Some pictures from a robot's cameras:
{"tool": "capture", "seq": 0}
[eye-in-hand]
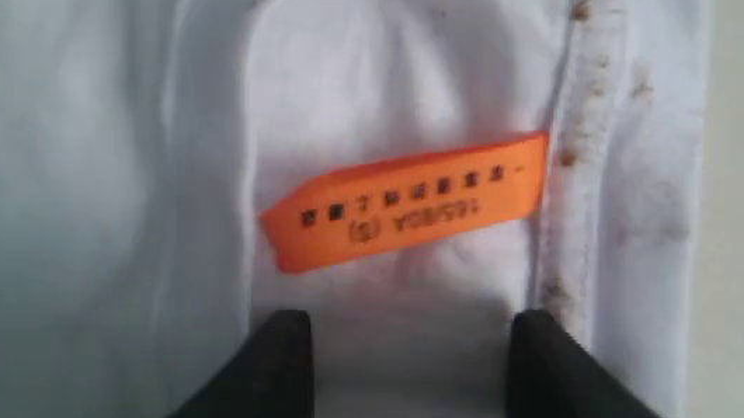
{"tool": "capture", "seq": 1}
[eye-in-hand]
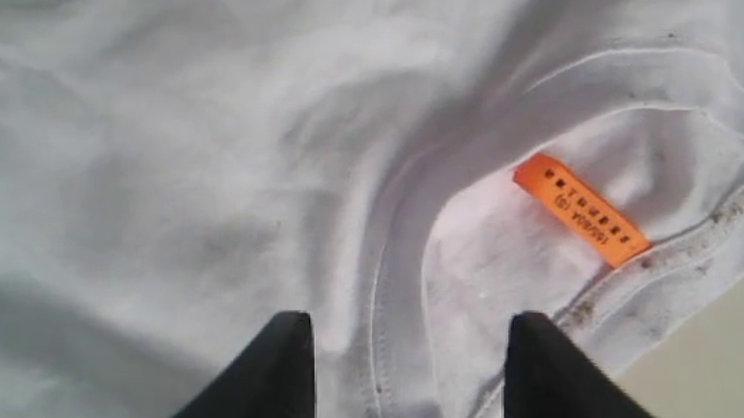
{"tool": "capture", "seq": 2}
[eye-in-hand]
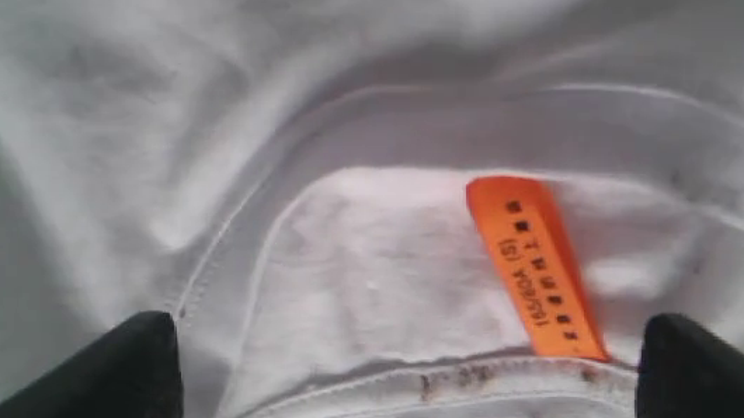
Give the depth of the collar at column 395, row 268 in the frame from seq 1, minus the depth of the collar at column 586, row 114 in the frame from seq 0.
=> 0.074 metres.
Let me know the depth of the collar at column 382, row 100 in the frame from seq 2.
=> Approximately 0.145 metres.
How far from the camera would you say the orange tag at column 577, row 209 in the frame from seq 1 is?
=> Approximately 0.208 metres.
